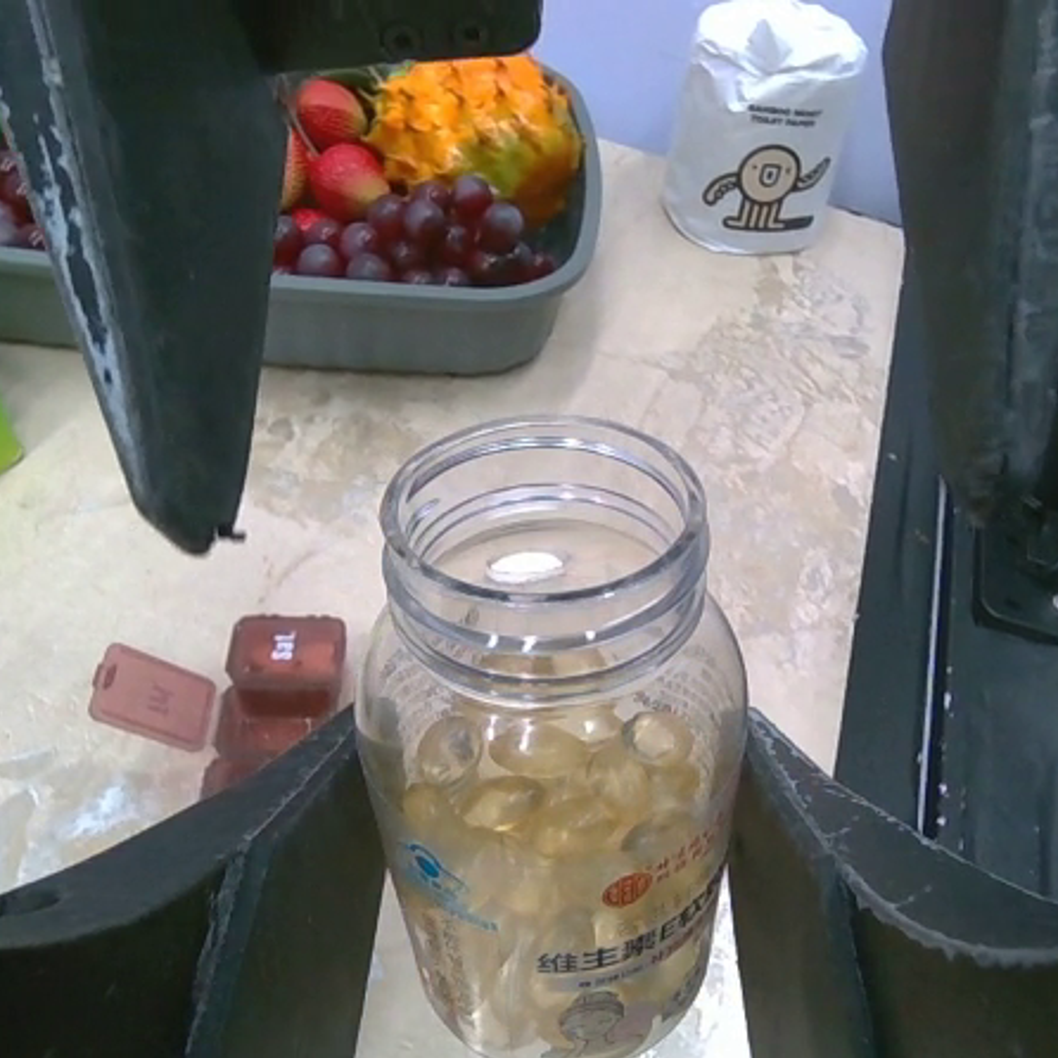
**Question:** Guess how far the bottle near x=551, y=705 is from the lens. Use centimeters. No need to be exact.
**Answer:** Roughly 10 centimeters.

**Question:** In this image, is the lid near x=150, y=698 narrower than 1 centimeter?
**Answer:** no

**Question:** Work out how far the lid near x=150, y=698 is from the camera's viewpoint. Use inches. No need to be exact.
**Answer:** Its depth is about 12 inches.

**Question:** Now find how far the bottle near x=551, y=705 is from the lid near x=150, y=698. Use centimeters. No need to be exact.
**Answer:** It's about 24 centimeters.

